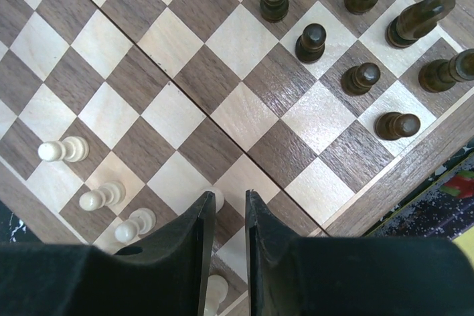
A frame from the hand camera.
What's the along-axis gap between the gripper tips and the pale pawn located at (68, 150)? approximately 3.5 cm
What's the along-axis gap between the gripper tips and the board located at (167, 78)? approximately 6.7 cm
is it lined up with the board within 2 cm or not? no
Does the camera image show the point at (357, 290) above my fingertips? no
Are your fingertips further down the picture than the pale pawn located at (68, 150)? yes
